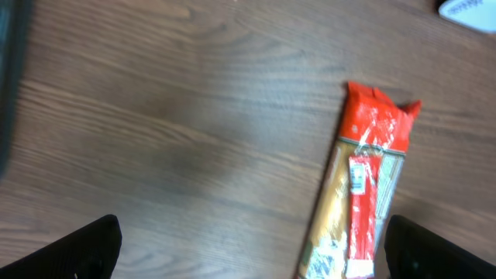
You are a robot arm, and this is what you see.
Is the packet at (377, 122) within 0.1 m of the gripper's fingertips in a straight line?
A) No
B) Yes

A)

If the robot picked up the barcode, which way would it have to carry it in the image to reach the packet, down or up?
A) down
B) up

B)

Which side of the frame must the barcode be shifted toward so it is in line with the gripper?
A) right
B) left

B)

